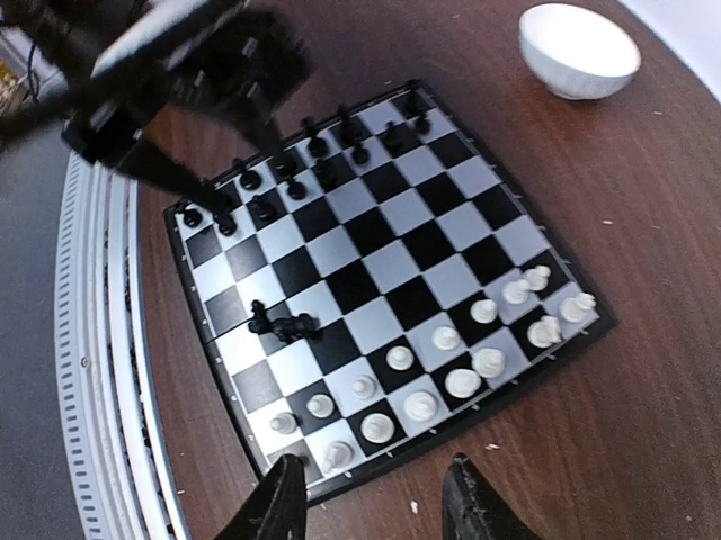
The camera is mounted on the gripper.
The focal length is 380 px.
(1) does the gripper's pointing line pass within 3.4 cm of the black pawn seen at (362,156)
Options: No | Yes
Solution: No
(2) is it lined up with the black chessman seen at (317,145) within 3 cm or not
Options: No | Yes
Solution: No
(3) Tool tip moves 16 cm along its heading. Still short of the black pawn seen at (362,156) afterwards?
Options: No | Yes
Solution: Yes
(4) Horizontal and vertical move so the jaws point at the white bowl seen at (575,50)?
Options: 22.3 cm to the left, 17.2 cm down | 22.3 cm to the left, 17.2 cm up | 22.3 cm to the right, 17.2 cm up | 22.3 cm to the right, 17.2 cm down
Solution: 22.3 cm to the right, 17.2 cm up
